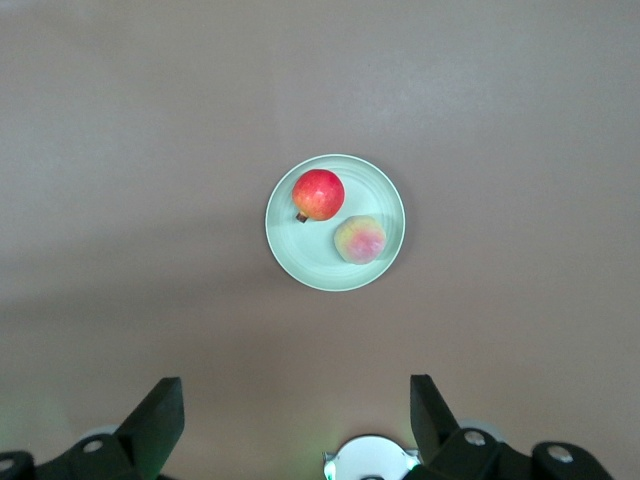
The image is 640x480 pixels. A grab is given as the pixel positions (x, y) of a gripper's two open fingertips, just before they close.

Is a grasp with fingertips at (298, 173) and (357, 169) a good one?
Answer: No

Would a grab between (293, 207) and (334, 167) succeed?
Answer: Yes

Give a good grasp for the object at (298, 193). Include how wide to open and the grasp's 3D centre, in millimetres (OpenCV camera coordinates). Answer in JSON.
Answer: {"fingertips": [[291, 182], [343, 210]], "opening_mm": 90, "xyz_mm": [-7, -69, 596]}

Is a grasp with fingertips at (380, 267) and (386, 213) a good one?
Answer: No

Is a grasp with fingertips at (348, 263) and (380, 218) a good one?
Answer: Yes

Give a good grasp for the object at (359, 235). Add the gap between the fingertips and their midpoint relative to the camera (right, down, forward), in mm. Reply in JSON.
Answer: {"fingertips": [[332, 242], [388, 236]], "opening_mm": 90, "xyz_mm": [60, -4, 614]}

